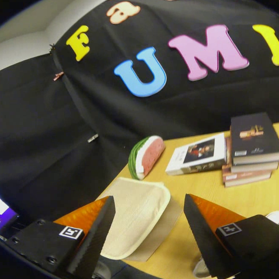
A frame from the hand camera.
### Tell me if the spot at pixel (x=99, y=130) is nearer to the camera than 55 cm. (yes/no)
No

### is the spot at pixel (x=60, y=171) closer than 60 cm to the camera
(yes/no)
No

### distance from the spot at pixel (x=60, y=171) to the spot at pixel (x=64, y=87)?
Around 91.8 cm

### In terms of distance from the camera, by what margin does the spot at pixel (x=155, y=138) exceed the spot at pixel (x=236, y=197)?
Around 44.7 cm

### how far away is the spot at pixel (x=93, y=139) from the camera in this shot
Around 125.9 cm

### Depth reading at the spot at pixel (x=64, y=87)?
Around 118.3 cm

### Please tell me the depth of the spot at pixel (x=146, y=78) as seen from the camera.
Around 81.2 cm

